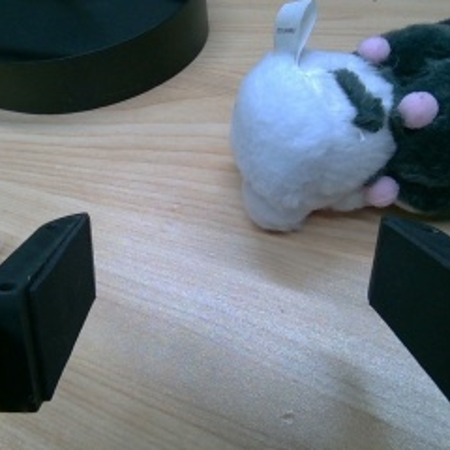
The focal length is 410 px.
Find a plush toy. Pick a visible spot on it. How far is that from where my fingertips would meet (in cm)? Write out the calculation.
Where the fingertips would meet: pixel (229, 256), depth ≈ 11.2 cm
Plush toy: pixel (420, 122), depth ≈ 11.4 cm
Ahead = object depth - fingertip depth = 11.4 - 11.2 = 0.2 cm
Right of the fingertips ≈ 5.4 cm
Down from the fingertips ≈ -3.7 cm
Distance = sqrt(ahead^2 + right^2 + down^2) = sqrt(0.2^2 + 5.4^2 + (-3.7)^2) = 6.5 cm
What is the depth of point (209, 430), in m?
0.111
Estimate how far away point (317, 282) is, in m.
0.134
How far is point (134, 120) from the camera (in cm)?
20.4
